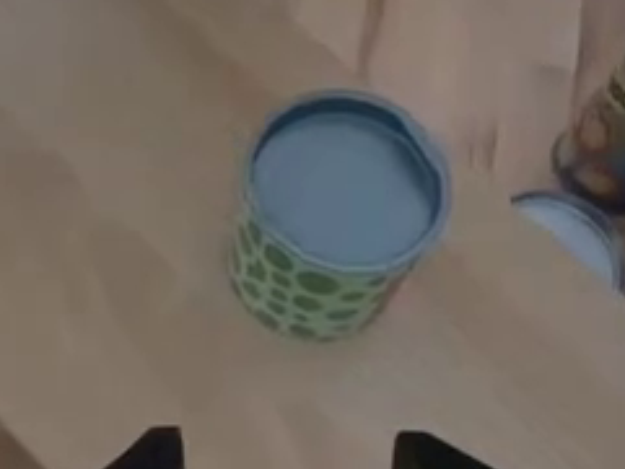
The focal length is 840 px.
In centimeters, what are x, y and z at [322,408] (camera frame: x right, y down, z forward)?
(0.3, 6.0, 28.4)

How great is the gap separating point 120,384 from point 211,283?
5.0 cm

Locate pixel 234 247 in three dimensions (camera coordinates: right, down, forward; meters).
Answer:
(-0.029, 0.005, 0.308)

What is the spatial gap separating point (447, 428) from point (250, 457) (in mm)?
69

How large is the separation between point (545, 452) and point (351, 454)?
6.9 cm

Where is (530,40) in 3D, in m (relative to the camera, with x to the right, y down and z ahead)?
(0.140, -0.125, 0.582)

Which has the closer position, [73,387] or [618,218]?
[73,387]

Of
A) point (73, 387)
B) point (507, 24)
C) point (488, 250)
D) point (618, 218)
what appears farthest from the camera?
point (507, 24)

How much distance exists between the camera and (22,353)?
0.899ft

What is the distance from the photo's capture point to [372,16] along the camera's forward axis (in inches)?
22.29

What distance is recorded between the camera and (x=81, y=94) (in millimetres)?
329

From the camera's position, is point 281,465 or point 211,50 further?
point 211,50

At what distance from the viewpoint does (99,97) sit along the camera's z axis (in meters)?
0.330

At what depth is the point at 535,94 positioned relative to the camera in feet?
1.841

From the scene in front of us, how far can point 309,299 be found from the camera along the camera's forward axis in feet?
0.878

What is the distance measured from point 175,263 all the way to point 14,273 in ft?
0.187

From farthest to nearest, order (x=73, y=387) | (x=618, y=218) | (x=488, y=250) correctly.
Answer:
(x=618, y=218) > (x=488, y=250) > (x=73, y=387)

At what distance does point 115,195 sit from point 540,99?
0.337 meters

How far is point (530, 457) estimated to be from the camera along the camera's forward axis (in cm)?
29.0

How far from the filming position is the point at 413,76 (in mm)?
550

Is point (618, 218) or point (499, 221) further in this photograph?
point (618, 218)

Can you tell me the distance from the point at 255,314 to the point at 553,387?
10.9 centimetres

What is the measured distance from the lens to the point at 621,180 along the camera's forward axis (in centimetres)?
49.9
